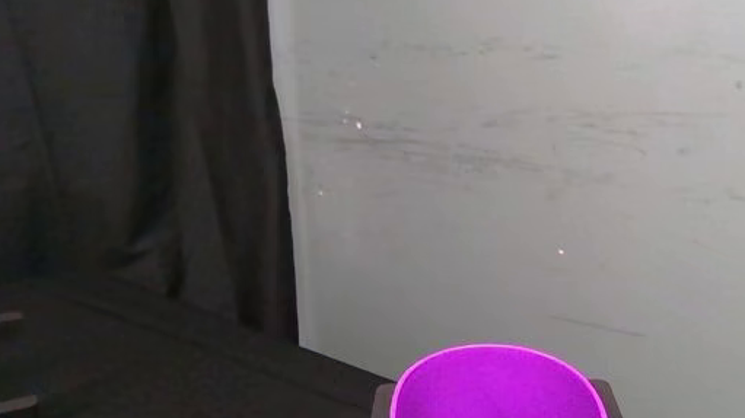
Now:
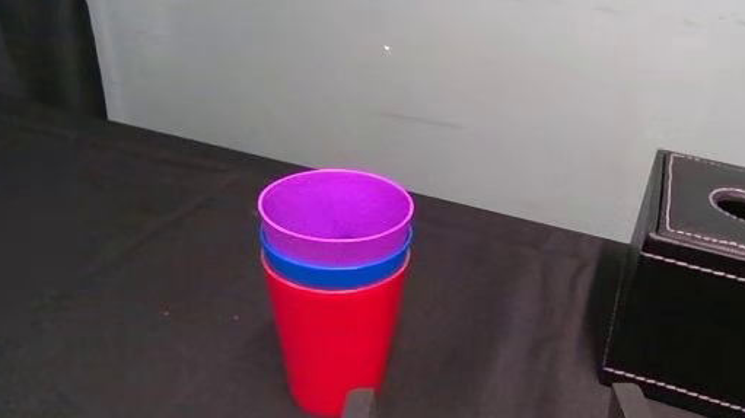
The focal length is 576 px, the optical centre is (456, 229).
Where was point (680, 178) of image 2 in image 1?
out of view
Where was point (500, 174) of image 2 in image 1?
[694, 389]
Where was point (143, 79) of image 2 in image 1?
[330, 276]
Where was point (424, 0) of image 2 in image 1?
[601, 205]
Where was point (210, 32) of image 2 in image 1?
[391, 235]
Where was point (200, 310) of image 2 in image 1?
out of view
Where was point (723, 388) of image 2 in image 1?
out of view
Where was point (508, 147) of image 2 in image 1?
[702, 360]
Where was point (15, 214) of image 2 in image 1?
out of view
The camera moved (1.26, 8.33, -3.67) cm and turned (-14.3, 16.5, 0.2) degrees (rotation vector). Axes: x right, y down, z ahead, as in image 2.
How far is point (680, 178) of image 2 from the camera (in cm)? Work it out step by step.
Same point in image 1: out of view, so can't triangulate
Depth by eye ≈ 32.6 cm
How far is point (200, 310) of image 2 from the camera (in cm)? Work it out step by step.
Same point in image 1: out of view, so can't triangulate
Depth by eye ≈ 32.9 cm
